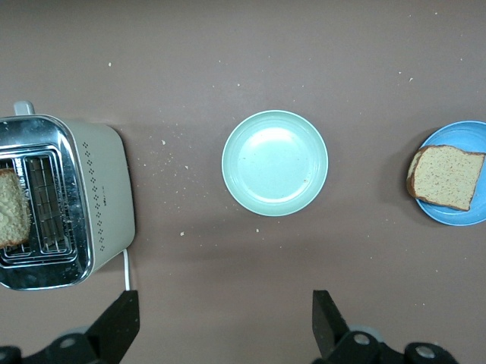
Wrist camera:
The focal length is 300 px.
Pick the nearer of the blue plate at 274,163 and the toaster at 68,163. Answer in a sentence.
The toaster is nearer the lens.
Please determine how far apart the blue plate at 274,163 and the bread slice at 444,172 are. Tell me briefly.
30.5 centimeters or so.
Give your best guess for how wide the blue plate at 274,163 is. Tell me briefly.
Close to 19.8 centimeters.
